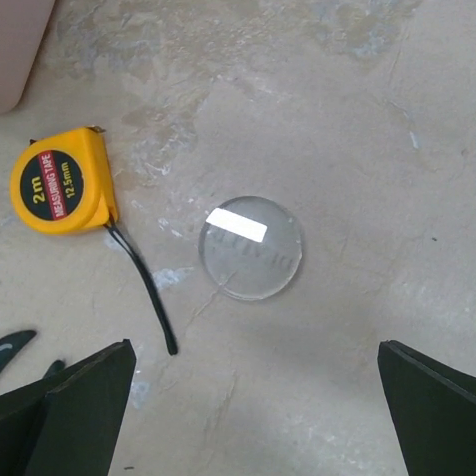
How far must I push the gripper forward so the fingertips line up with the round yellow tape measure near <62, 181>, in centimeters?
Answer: About 12.1 centimeters
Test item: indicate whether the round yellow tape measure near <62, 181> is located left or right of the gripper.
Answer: Left
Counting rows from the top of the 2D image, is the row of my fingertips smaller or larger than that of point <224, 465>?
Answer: Smaller
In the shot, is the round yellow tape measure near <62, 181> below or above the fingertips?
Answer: Above
